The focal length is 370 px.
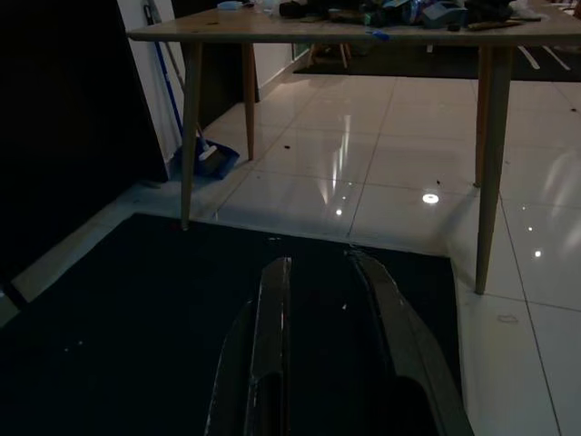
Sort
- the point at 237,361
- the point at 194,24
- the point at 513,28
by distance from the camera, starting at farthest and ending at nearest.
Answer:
the point at 194,24 > the point at 513,28 > the point at 237,361

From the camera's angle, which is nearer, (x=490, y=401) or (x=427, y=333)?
(x=427, y=333)

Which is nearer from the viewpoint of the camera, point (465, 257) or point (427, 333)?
point (427, 333)

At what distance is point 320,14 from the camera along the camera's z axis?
1046mm

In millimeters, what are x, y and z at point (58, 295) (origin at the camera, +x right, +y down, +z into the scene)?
(-775, 276, 1219)

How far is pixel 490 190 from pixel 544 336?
1.389 ft

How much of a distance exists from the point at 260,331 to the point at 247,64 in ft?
5.36

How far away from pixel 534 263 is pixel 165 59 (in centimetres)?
166.5

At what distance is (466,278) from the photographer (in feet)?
3.86

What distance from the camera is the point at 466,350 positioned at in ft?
3.19

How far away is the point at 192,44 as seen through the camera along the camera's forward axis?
1116mm

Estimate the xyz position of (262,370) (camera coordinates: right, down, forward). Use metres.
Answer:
(-0.005, 0.029, 0.067)

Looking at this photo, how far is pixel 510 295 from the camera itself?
111.3cm

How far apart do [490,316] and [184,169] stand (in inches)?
43.10

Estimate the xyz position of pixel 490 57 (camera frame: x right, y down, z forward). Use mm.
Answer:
(469, -366, 871)

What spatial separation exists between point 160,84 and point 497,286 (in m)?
1.55

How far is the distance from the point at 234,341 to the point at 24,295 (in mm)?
1469

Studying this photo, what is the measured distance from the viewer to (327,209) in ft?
5.06

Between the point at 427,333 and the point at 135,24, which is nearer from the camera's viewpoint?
the point at 427,333

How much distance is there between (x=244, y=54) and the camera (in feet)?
5.04

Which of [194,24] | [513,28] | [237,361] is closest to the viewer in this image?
[237,361]

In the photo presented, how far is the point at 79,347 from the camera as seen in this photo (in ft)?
3.42

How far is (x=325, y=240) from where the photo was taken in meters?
1.37
